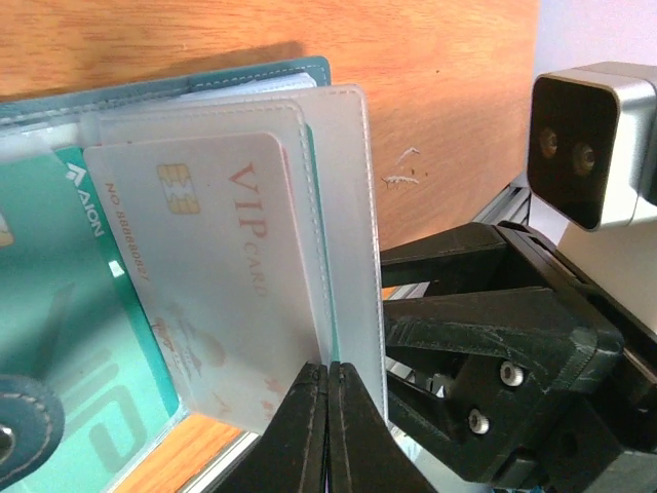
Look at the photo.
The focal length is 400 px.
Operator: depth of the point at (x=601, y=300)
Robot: About 126 millimeters
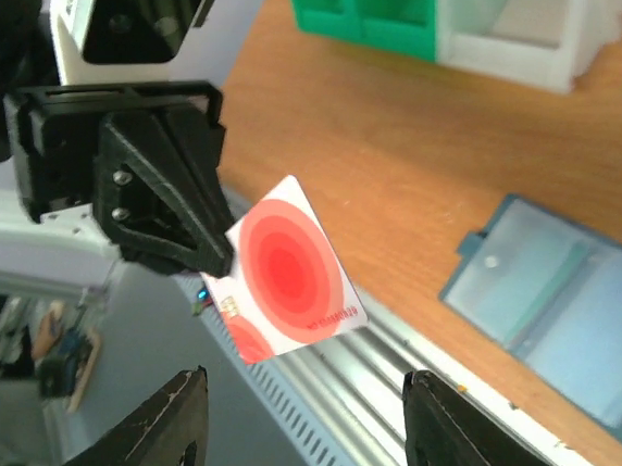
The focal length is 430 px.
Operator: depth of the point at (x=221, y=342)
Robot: About 536 millimeters
